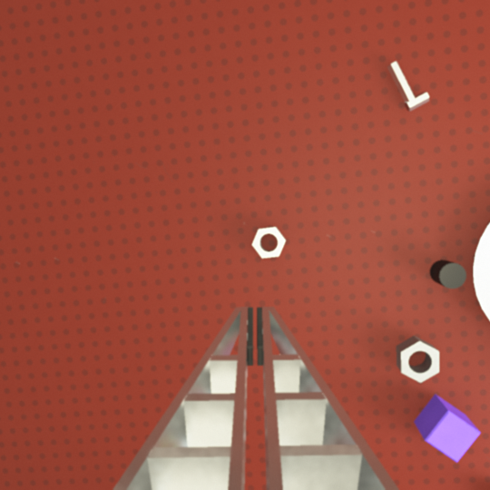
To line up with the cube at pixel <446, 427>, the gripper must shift right.
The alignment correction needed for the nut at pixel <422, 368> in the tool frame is 0.148 m to the right and 0.177 m down.
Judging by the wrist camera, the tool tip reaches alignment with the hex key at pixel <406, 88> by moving up.
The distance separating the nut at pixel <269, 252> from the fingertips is 0.244 m.
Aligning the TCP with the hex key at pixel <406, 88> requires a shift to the right.
